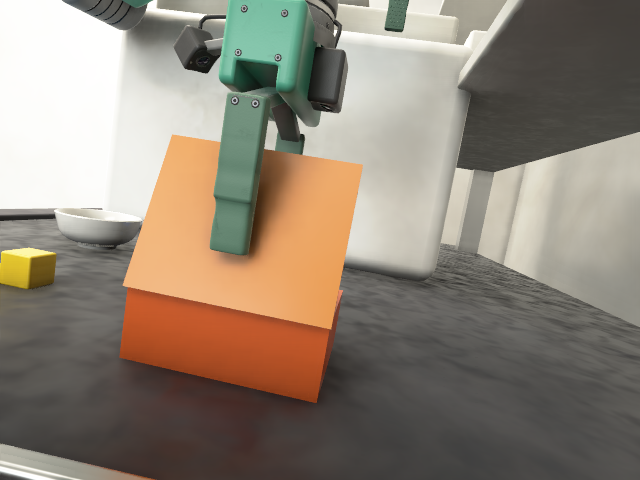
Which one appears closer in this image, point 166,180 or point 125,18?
point 166,180

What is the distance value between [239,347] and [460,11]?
4.644ft

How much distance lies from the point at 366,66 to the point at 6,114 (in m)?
2.961

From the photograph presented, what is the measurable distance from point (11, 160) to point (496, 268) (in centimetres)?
304.6

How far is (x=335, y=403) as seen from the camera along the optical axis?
0.801ft

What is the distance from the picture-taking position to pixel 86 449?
170mm

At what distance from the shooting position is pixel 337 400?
248 mm

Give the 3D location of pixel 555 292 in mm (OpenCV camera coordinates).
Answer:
(533, 119, 897)

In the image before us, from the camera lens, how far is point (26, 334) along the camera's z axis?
0.265 metres

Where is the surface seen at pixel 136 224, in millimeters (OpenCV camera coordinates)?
(-261, -22, 564)

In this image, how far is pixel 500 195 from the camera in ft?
7.454

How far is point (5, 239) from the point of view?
0.518 meters

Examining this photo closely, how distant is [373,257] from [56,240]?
19.40 inches

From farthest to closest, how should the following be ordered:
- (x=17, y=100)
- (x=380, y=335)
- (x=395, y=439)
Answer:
(x=17, y=100)
(x=380, y=335)
(x=395, y=439)

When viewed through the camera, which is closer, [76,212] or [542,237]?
[76,212]

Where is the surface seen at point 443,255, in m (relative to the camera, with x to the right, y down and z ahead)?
(0.413, 0.052, 1.326)

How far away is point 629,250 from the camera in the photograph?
1.230m

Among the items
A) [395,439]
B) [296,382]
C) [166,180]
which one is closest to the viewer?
[395,439]

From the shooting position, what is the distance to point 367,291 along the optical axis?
0.575m

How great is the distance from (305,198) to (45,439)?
17.7 centimetres

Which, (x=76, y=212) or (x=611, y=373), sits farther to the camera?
(x=76, y=212)

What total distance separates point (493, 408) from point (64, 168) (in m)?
3.011

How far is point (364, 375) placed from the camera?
0.291 m
